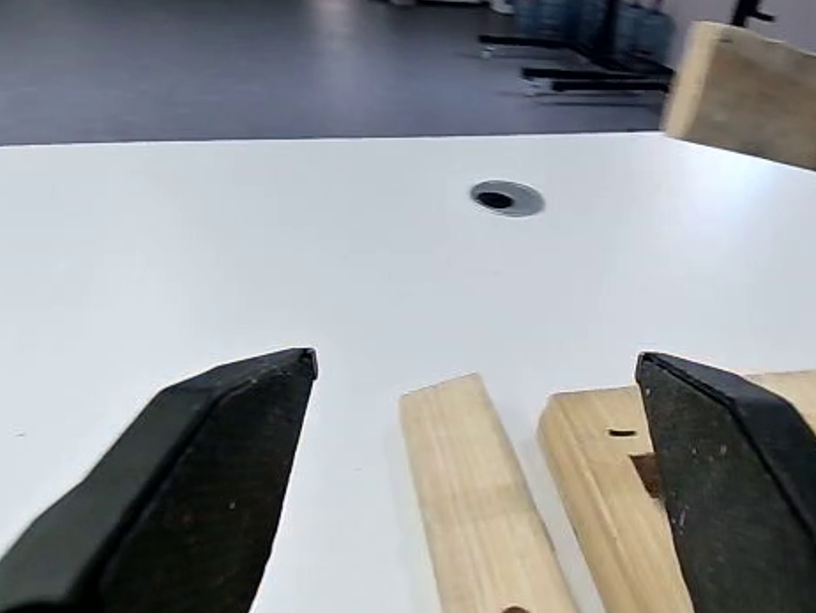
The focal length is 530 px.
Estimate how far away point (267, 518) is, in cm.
8.1
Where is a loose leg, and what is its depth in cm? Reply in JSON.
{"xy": [490, 550], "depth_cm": 16.6}
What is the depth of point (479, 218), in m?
0.379
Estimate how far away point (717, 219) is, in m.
0.417
